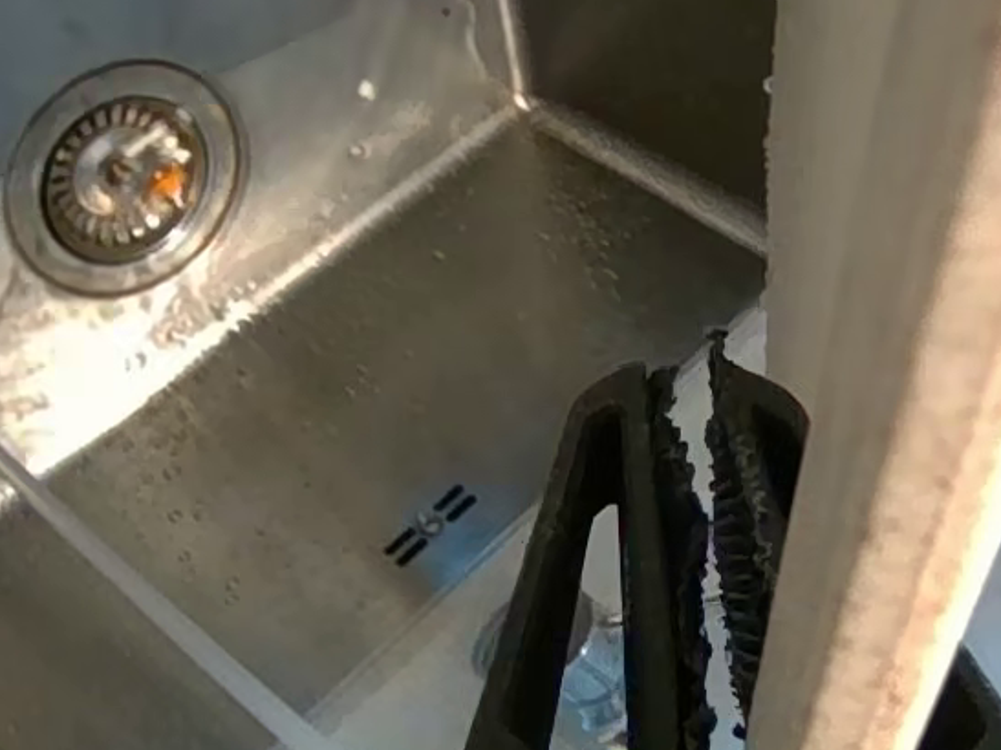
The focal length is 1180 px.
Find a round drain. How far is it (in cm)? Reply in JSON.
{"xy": [121, 178], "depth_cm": 54.0}
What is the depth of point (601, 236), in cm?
66.1
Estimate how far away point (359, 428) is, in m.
0.598
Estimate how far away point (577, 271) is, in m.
0.648
